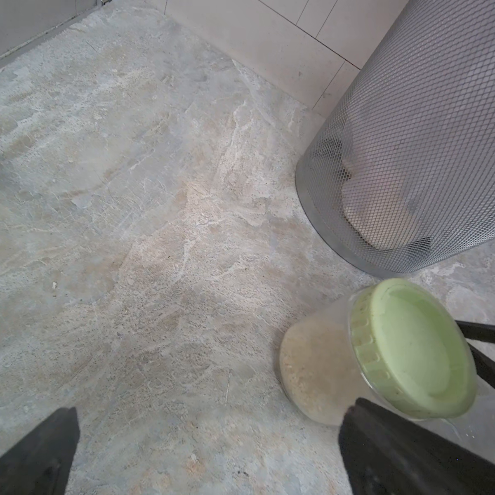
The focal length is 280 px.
> right shift needed to reach the moldy rice at <303, 386>?
Yes.
> how far forward must the claw go to be level with the moldy rice at <303, 386>
(Unit: millimeters) Leave out the unit.
88
